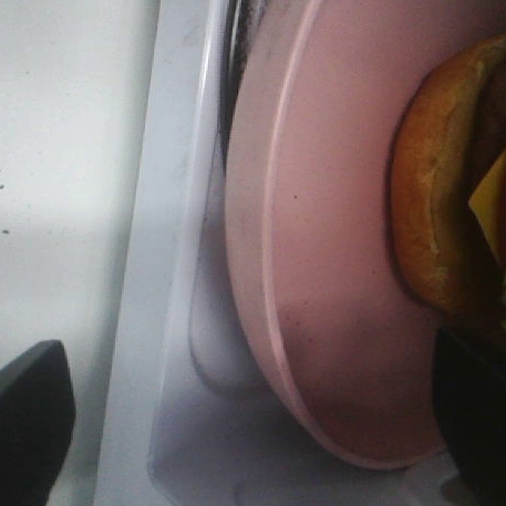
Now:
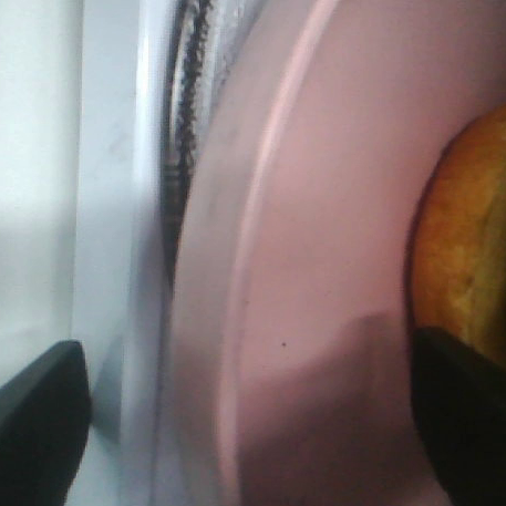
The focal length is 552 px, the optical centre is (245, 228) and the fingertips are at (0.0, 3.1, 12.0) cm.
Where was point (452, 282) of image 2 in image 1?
[421, 164]
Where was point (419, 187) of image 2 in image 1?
[402, 104]
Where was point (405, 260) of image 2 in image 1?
[387, 163]
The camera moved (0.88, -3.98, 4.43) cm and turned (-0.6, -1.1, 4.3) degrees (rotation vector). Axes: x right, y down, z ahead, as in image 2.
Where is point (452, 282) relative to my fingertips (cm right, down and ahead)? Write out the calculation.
Match in image 1: (421, 164)
Lens distortion: small
With the camera's turn undone = (421, 164) rotated by (0.6, 1.1, -4.3) degrees = (427, 144)
Parallax in y = 144 - 282 = -138 px
Pixels from centre = 144 - 228 = -84 px
Depth = (focal length * move down - pixels from centre * move ahead) / parallax = (552 * (-3.98) - (-84) * 4.43) / (-138) = (-2196.96 - (-372.12)) / (-138) = -1824.84 / (-138) = 13.2 cm
Right of the camera = (x - centre x) * depth / focal length = (452 - 245) * 13.2 / 552 = 4.9 cm
Down from the camera = (y - centre y) * depth / focal length = (282 - 228) * 13.2 / 552 = 1.3 cm
Offset = (right, down, depth) - fingertips = (4.9, 1.3, 13.2) - (0.0, 3.1, 12.0) = (4.9, -1.8, 1.2) cm
If I closed now, would that point be between the fingertips? no
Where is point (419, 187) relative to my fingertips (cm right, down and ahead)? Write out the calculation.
Match in image 1: (402, 104)
Lens distortion: small
With the camera's turn undone = (402, 104) rotated by (0.6, 1.1, -4.3) degrees = (404, 85)
Parallax in y = 85 - 187 = -102 px
Pixels from centre = 85 - 228 = -143 px
Depth = (focal length * move down - pixels from centre * move ahead) / parallax = (552 * (-3.98) - (-143) * 4.43) / (-102) = (-2196.96 - (-633.49)) / (-102) = -1563.47 / (-102) = 15.3 cm
Right of the camera = (x - centre x) * depth / focal length = (419 - 245) * 15.3 / 552 = 4.8 cm
Down from the camera = (y - centre y) * depth / focal length = (187 - 228) * 15.3 / 552 = -1.1 cm
Offset = (right, down, depth) - fingertips = (4.8, -1.1, 15.3) - (0.0, 3.1, 12.0) = (4.8, -4.2, 3.3) cm
If I closed now, would that point be between the fingertips? no
